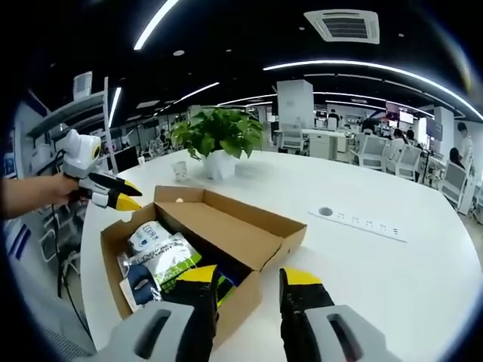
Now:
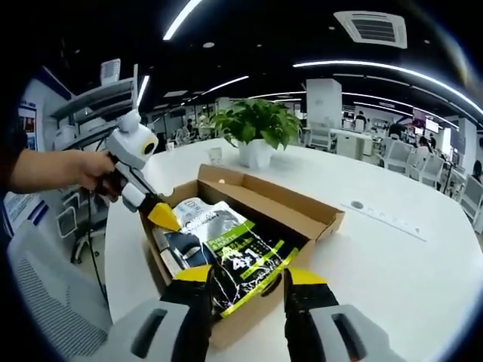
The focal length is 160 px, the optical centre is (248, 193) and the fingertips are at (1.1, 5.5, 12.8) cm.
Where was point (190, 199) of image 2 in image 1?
[148, 223]
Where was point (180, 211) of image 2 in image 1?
[137, 238]
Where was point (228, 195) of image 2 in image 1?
[180, 222]
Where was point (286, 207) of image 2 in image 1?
[245, 222]
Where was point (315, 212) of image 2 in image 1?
[275, 227]
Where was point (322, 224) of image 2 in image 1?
[280, 240]
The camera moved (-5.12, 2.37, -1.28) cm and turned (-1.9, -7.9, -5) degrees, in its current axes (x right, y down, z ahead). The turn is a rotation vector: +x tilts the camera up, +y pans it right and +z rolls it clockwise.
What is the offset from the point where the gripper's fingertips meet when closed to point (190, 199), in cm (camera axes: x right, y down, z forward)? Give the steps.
In image 1: (148, 223)
Lens distortion: too large to triangulate
Estimated depth ≈ 33.4 cm
Right of the camera ≈ -12.7 cm
Down from the camera ≈ 1.2 cm
From the fingertips = (right, down, depth) − fingertips = (-12.7, 1.2, 33.4) − (1.1, 5.5, 12.8) = (-13.8, -4.3, 20.6) cm
Between the fingers? no
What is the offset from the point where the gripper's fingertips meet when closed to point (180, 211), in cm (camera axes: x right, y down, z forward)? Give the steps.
In image 1: (137, 238)
Lens distortion: too large to triangulate
Estimated depth ≈ 29.0 cm
Right of the camera ≈ -13.2 cm
Down from the camera ≈ 3.4 cm
From the fingertips = (right, down, depth) − fingertips = (-13.2, 3.4, 29.0) − (1.1, 5.5, 12.8) = (-14.3, -2.1, 16.2) cm
Between the fingers? no
